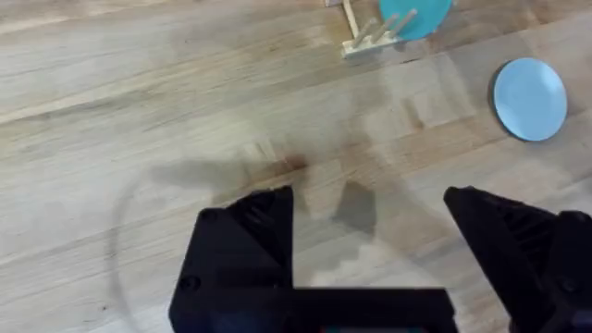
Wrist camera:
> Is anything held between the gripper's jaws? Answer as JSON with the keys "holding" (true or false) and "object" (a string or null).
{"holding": false, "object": null}
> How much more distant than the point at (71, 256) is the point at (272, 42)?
5.8 cm
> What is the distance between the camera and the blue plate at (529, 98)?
45.9 cm
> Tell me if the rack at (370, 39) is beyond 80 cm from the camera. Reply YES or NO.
NO
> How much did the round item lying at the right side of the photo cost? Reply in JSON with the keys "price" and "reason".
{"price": null, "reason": "The photo doesn't show what it cost."}
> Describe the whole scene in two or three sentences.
A camera looks down on a light wooden surface, with the black jaws of a gripper at the bottom of the view. A light blue round plate lies toward the right, and at the top edge a small wooden rack with pegs is partly visible beside a turquoise round object. Soft shadows fall across the wood.
